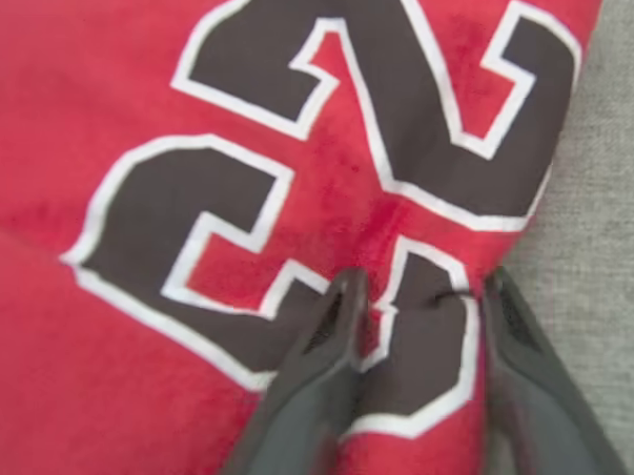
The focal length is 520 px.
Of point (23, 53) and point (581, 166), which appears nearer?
point (581, 166)

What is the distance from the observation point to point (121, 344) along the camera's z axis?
8.8 cm

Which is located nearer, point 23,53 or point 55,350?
point 55,350

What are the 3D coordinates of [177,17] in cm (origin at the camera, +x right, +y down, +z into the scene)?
(-2.9, -4.7, 11.6)

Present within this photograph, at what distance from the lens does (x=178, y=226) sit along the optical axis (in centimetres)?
9.4

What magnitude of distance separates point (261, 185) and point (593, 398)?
0.220 ft

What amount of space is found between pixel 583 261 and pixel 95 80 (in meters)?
0.104

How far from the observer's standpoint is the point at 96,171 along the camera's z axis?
0.105m

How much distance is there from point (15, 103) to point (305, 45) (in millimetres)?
63

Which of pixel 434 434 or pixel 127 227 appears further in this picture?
pixel 127 227

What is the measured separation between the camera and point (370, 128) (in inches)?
3.72

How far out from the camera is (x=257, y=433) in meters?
0.069

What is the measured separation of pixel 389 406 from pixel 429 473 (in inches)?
0.43

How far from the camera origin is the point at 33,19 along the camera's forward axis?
127mm

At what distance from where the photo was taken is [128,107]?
10.9cm

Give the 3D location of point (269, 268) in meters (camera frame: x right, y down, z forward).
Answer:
(-0.008, 0.006, 0.095)

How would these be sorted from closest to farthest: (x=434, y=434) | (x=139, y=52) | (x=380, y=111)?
(x=434, y=434) < (x=380, y=111) < (x=139, y=52)

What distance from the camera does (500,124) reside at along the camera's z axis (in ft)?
0.284

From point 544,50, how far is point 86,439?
9.8 cm

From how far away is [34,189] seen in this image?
0.107 m

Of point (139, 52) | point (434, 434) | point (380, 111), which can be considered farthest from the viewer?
point (139, 52)

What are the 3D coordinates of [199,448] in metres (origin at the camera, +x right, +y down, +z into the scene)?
(-0.017, 0.032, 0.081)
